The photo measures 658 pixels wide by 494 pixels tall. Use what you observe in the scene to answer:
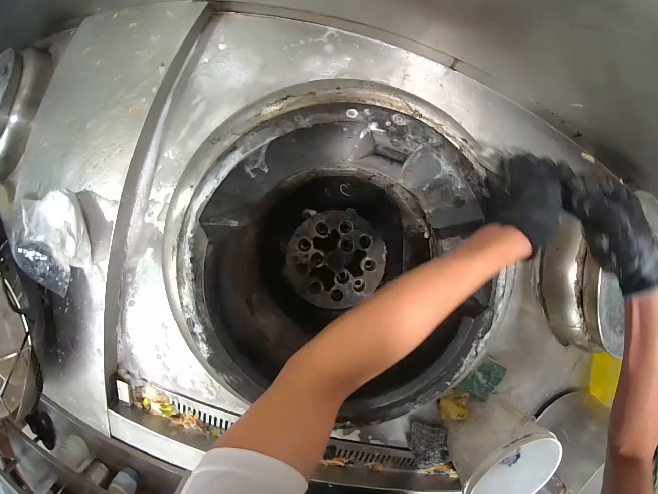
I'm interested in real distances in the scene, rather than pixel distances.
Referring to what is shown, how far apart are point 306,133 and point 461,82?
1.159 feet

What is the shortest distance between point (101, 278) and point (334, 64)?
55.2 centimetres

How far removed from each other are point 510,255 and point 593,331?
1.247 feet

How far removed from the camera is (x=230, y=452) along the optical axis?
0.17m

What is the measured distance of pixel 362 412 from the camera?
0.41 metres

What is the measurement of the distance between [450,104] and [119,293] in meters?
0.71

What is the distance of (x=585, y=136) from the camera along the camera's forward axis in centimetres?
46.0

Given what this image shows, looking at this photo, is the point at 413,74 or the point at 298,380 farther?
the point at 413,74

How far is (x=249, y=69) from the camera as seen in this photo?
479 millimetres

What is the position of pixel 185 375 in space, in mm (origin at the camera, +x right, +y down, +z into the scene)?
(-286, 239, 520)

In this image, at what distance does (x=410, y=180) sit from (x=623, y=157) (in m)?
0.53

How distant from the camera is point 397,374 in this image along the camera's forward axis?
0.40 metres

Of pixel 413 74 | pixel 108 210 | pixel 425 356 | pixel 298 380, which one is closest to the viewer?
pixel 298 380

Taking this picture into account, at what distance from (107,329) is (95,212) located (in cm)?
21.7

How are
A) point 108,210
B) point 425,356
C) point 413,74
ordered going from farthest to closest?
1. point 413,74
2. point 108,210
3. point 425,356

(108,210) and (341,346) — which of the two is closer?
(341,346)

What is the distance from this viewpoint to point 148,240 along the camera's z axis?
500 millimetres

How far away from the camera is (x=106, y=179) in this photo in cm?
43.2

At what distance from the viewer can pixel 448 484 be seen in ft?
1.76

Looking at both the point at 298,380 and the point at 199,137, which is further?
the point at 199,137

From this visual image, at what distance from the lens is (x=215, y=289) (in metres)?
0.37

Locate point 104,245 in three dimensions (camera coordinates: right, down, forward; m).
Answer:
(-0.398, -0.014, 0.441)

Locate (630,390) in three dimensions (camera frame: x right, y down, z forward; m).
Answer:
(0.331, 0.151, 0.191)
